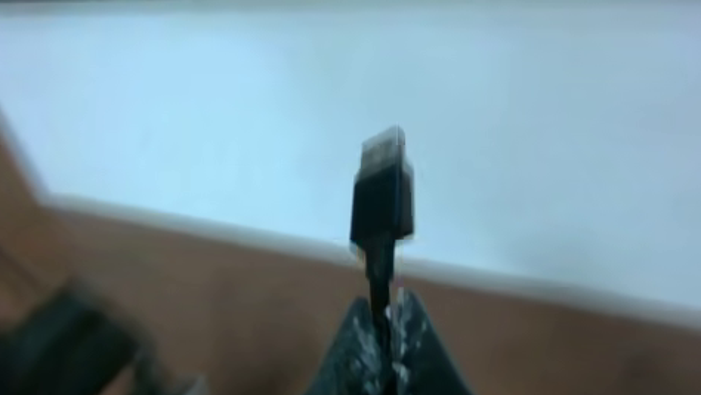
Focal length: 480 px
depth excess of pixel 19,304 over pixel 654,278: 23.5 centimetres
